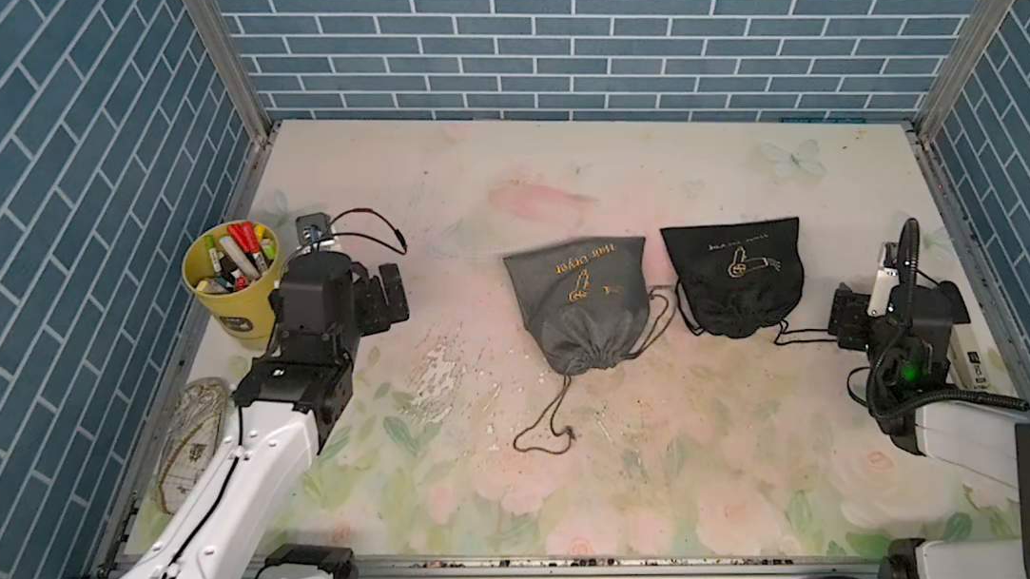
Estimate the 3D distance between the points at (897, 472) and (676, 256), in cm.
39.4
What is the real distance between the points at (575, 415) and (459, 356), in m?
0.18
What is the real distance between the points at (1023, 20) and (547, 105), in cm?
74.6
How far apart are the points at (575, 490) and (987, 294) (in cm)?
71.6
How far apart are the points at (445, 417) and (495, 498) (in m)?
0.12
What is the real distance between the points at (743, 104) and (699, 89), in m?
0.09
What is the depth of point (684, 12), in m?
1.09
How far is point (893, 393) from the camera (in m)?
0.71
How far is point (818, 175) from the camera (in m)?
1.18
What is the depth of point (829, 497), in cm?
85.1
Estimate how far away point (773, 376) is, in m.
0.94
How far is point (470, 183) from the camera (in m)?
1.16
